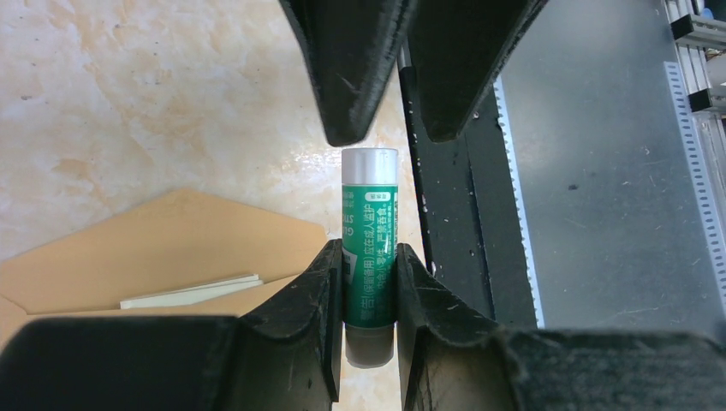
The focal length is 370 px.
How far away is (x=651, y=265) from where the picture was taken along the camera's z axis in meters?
0.48

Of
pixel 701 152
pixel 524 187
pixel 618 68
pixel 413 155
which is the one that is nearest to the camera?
pixel 413 155

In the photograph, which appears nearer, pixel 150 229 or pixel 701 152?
pixel 150 229

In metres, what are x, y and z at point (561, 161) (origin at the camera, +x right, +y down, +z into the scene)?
(0.234, -0.054, 0.448)

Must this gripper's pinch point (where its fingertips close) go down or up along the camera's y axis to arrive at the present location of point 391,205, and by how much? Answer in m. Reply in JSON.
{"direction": "up", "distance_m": 0.019}

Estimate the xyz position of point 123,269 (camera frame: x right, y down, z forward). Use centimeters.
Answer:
(-17.4, 4.5, 26.0)

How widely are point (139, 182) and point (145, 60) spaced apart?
0.10 metres

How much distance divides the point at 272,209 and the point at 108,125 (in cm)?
13.5

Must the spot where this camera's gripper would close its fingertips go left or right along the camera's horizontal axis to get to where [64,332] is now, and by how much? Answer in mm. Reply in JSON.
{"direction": "left", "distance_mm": 27}

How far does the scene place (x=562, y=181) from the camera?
1.452 feet

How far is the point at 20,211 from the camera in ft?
0.80

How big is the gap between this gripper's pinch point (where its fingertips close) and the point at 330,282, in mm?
49

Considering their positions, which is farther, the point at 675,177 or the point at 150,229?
the point at 675,177

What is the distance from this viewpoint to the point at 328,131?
0.335ft

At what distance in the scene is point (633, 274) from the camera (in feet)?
1.52

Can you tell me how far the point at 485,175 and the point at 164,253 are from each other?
31.1 centimetres

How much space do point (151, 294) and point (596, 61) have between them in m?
0.59

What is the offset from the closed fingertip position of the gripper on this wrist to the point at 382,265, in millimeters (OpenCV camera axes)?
(4, 0, -28)

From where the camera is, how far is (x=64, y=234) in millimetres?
252

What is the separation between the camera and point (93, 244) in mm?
256

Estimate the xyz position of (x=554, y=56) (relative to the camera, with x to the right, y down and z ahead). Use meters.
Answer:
(0.241, -0.194, 0.477)

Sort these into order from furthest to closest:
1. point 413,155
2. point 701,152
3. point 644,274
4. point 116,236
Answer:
point 701,152 > point 644,274 > point 413,155 > point 116,236

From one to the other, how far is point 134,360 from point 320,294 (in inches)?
2.38

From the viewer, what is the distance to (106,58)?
0.28m

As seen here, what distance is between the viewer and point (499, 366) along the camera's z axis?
39 millimetres

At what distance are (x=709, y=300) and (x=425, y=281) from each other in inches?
24.80
